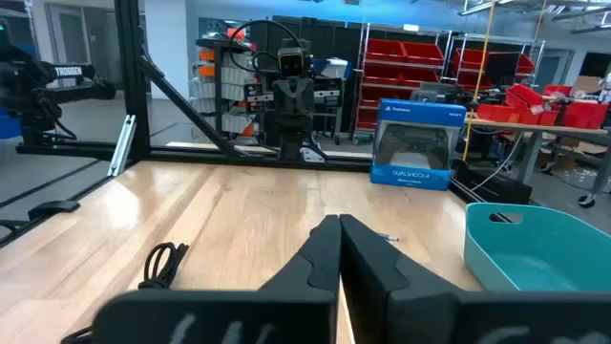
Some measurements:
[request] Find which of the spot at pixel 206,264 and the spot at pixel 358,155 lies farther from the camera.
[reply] The spot at pixel 358,155.
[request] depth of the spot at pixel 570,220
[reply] 39.3 centimeters.
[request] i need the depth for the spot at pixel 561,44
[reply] 463.6 centimeters.
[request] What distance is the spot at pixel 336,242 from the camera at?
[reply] 8.1 centimeters.
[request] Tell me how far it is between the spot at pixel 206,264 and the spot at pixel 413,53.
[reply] 386.6 centimeters.
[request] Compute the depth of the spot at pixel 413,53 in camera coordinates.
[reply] 364.1 centimeters.
